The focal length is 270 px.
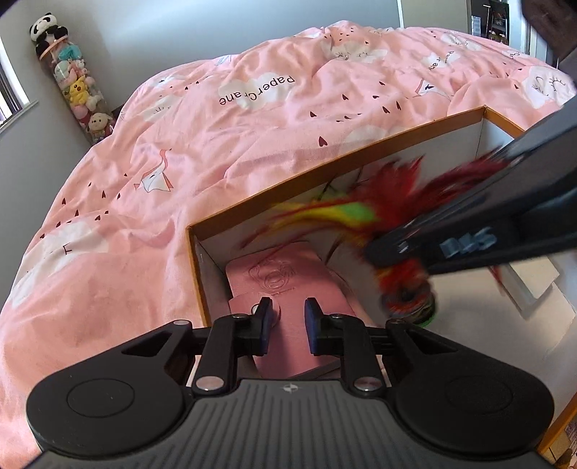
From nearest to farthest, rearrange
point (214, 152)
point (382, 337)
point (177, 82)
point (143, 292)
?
point (382, 337) → point (143, 292) → point (214, 152) → point (177, 82)

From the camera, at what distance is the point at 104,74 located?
1.378 metres

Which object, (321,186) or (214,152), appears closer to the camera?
(321,186)

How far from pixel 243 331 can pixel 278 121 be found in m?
0.429

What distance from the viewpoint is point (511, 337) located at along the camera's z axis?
6.76 inches

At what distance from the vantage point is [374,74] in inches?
19.40

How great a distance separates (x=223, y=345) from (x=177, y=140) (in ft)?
1.618

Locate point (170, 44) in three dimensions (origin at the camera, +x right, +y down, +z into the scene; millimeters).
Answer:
(-838, -1377, 1386)

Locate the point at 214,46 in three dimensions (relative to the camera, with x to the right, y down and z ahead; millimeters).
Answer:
(-528, -1365, 1480)

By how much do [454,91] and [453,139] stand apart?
32.6 cm

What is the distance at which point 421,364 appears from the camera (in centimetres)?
6.2

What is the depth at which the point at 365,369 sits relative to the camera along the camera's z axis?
6.5cm

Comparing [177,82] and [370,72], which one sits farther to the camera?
[177,82]

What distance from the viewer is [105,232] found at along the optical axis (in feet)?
1.074

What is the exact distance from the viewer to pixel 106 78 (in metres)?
1.406

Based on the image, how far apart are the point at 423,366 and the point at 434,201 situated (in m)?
0.103

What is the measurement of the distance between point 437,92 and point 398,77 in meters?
0.139

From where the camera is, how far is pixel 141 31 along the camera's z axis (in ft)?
4.048

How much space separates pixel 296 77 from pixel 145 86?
0.716 meters

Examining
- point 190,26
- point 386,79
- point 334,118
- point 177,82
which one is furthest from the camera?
point 190,26

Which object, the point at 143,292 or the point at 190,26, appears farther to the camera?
the point at 190,26

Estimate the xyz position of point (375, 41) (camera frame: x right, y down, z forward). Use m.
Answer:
(0.282, -0.653, 0.674)

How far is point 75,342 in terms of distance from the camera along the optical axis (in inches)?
7.22
